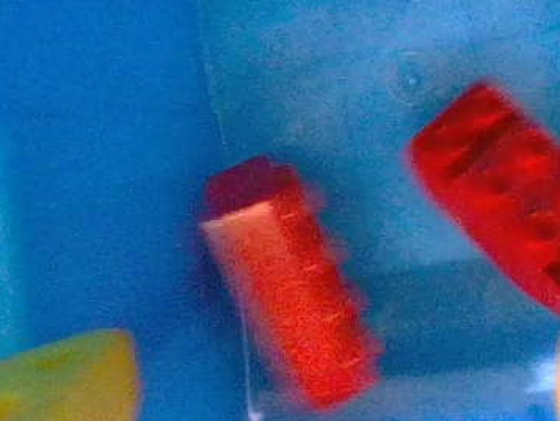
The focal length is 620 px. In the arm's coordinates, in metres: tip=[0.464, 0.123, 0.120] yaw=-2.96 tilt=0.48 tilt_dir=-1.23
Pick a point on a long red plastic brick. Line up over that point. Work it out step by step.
Long red plastic brick: at (546, 220)
Going straight down, the gripper lands at: (373, 245)
Offset right in the image: about 0.044 m
Offset up in the image: about 0.012 m
Image right, in the arm's axes = (cos(yaw), sin(yaw)) = (cos(-2.96), sin(-2.96)) = (-0.984, -0.181)
Image up, in the arm's axes = (-sin(yaw), cos(yaw)) = (0.181, -0.984)
Move = offset right * image right + offset up * image up = 0.044 * (-0.984, -0.181) + 0.012 * (0.181, -0.984) = (-0.041, -0.020) m
Goal = tip + move = (0.464, 0.123) + (-0.041, -0.020) = (0.423, 0.103) m
Distance to move = sqrt((-0.041)^2 + (-0.020)^2) = 0.046 m
Lined up already (within 0.02 m)? 0.046 >= 0.02, so no
